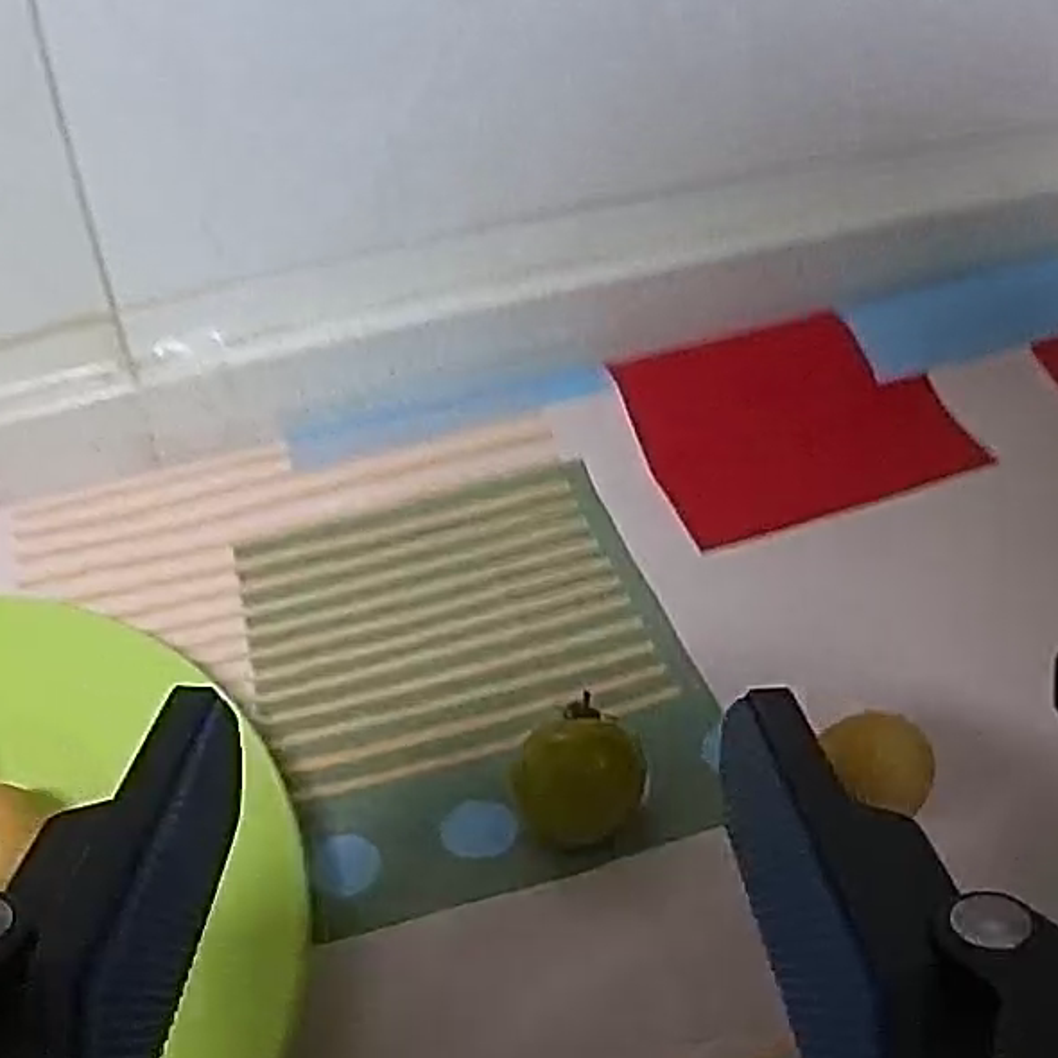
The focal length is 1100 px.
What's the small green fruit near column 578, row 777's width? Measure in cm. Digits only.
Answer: 3.1
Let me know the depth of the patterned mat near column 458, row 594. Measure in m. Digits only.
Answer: 0.294
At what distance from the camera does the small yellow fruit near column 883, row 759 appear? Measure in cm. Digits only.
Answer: 20.9
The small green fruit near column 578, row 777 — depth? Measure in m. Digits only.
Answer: 0.218
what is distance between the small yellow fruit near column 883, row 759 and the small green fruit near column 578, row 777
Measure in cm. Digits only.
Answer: 6.3
